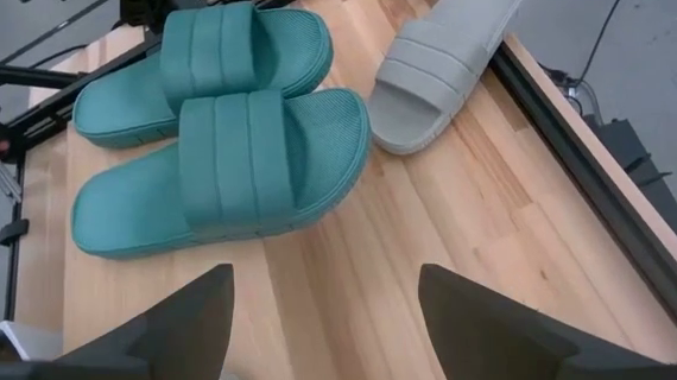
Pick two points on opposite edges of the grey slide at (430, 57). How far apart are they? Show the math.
Real size ≈ 9.8 cm
Edges: (395, 37), (474, 83)
Apparent size = √((474 - 395)² + (83 - 37)²) = 91 px
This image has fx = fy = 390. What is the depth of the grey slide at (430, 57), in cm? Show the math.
Distance = focal length × real size / apparent size = 390 × 9.8 / 91 = 42.0 cm
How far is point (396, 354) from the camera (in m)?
0.363
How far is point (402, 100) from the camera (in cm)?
41.6
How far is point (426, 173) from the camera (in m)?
0.418
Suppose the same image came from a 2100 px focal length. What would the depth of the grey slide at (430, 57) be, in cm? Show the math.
Distance = focal length × real size / apparent size = 2100 × 9.8 / 91 = 226.2 cm
